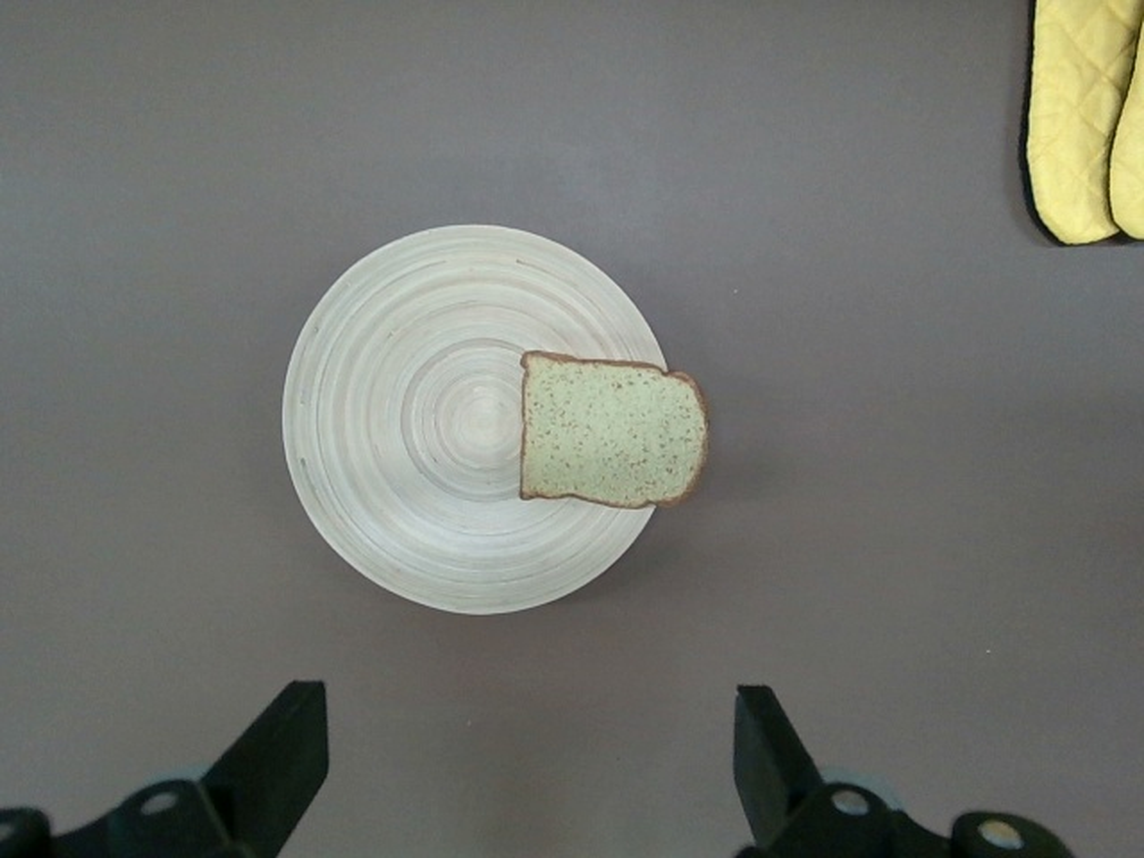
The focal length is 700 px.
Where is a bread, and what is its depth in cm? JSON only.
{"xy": [614, 428], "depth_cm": 51.6}
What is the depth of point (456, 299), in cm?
52.8
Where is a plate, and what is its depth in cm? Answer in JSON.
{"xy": [403, 379], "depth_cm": 54.6}
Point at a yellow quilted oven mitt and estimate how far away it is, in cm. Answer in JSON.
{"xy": [1082, 36], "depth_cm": 49.7}
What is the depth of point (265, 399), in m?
0.559
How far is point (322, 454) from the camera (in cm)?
54.0
